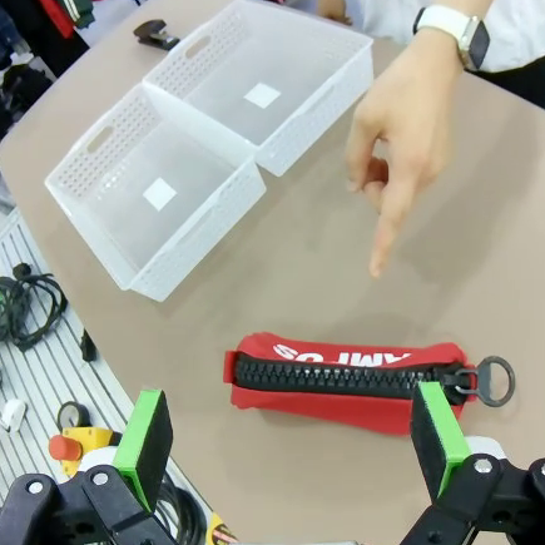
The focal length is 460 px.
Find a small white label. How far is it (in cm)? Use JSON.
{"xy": [262, 95], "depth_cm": 63.9}
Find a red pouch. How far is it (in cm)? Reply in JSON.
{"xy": [360, 385], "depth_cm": 32.9}
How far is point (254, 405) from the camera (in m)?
0.392
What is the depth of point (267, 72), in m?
0.658
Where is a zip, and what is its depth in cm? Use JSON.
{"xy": [259, 375], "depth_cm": 35.9}
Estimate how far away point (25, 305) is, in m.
0.814
